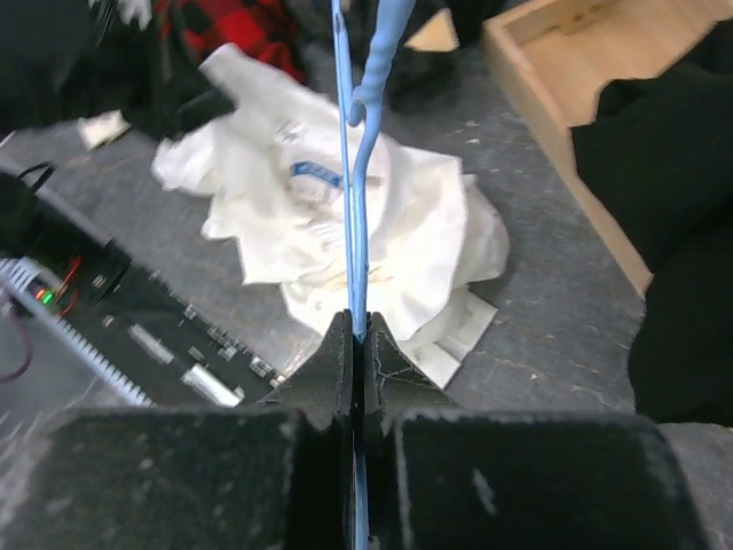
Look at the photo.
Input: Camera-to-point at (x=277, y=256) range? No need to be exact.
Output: 449 mm
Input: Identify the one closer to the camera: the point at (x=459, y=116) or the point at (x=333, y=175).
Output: The point at (x=333, y=175)
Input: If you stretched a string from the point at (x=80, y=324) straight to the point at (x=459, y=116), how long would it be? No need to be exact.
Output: 533 mm
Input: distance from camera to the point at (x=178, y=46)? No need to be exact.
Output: 318 mm
